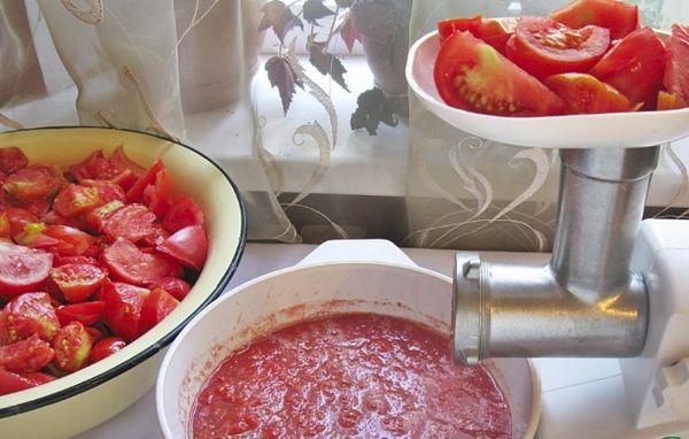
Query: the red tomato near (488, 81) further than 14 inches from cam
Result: yes
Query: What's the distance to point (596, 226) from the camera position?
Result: 26.6 inches
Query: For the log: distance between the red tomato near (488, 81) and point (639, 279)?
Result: 6.9 inches
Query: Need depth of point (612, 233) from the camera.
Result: 26.7 inches
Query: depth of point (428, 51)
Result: 27.0 inches
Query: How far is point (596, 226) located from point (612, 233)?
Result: 0.4 inches
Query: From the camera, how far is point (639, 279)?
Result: 27.8 inches
